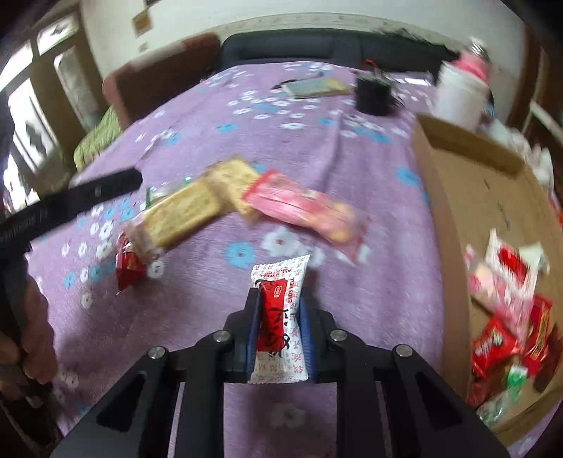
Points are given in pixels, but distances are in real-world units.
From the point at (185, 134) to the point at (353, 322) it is 31 cm.
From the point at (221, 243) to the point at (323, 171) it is 11 cm.
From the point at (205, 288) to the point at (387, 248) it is 13 cm.
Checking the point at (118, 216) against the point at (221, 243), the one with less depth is the point at (221, 243).
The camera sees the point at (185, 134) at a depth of 27 cm.
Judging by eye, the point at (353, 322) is 12 cm from the camera.
